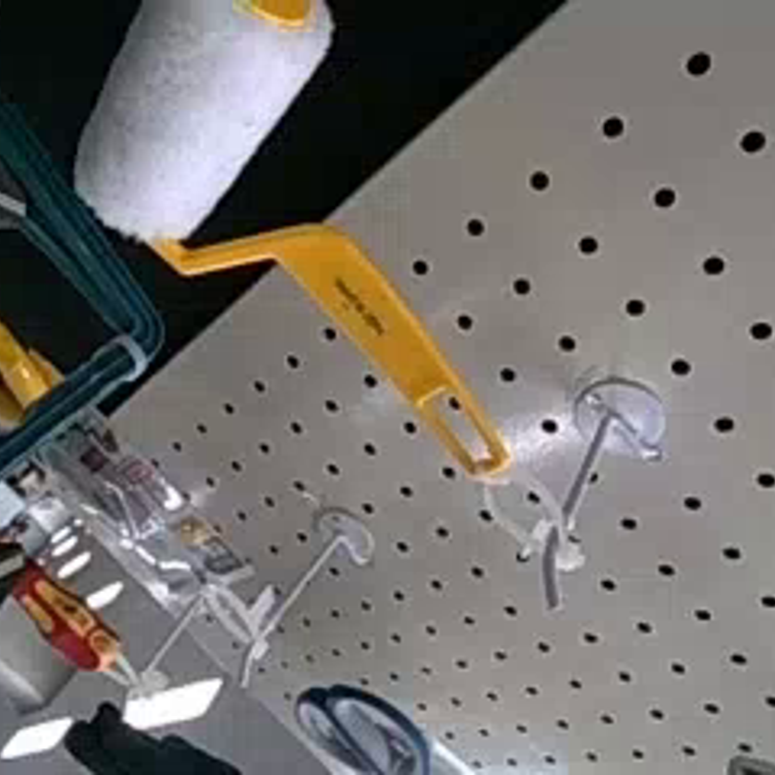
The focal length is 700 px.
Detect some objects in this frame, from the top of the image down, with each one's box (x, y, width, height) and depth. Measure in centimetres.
- white paint roller: [74, 0, 259, 242], 16.3 cm
- yellow plastic handle: [152, 226, 358, 252], 20.3 cm
- white pegboard hook: [501, 378, 164, 232], 27.5 cm
- clear plastic package: [42, 410, 210, 174], 30.6 cm
- white pegboard hook: [239, 507, 136, 181], 38.9 cm
- blue black scissors: [294, 685, 139, 90], 33.0 cm

